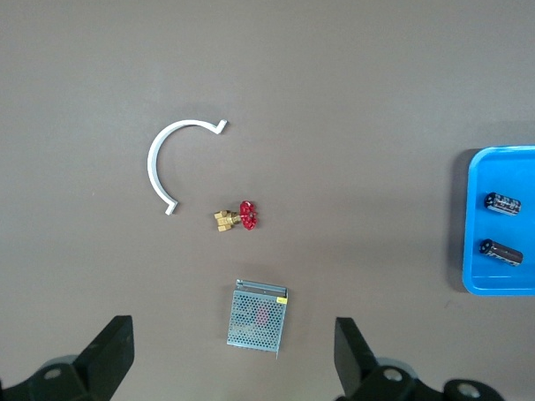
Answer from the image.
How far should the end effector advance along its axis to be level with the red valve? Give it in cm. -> about 44.1 cm
